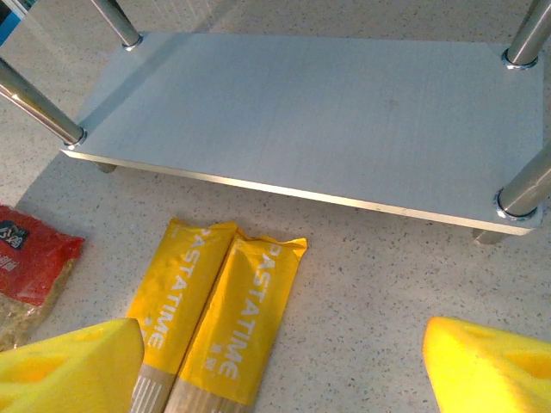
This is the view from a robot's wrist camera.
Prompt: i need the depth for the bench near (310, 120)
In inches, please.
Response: About 13.5 inches

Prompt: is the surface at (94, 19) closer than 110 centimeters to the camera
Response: Yes

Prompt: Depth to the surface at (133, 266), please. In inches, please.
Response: About 15.2 inches

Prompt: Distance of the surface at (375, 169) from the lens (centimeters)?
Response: About 30.6 centimeters

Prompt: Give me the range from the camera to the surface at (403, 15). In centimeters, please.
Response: About 46.3 centimeters

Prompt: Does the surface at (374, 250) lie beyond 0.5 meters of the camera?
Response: No

